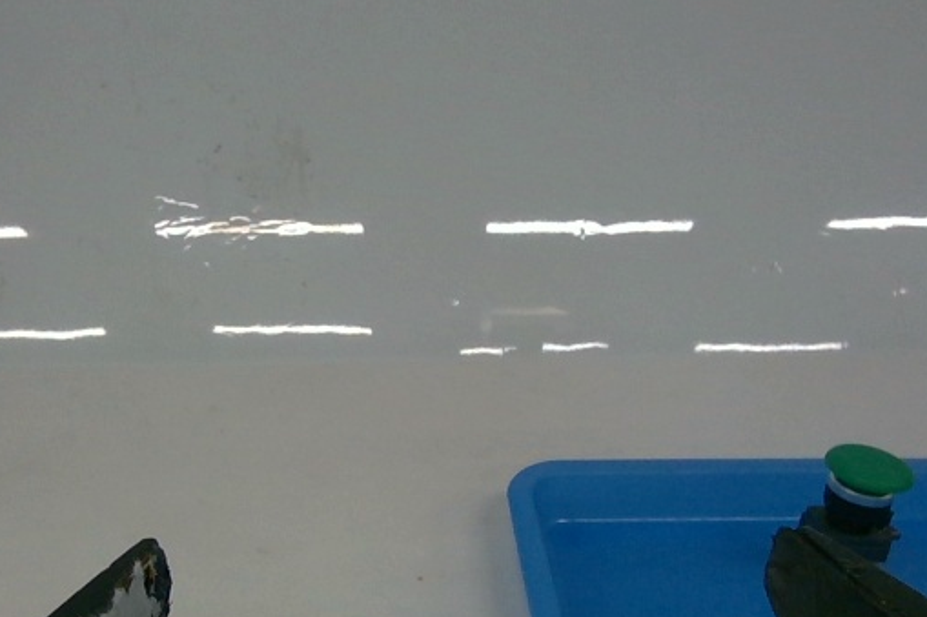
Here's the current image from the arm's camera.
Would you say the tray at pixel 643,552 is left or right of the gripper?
right
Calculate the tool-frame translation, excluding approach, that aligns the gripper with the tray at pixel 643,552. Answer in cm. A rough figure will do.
right by 12, then down by 21
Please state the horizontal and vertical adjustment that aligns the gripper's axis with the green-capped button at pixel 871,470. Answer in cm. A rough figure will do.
right by 22, then down by 14
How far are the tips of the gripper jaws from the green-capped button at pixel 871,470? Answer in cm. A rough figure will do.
34
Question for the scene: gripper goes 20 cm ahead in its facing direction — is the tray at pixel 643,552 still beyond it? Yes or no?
yes
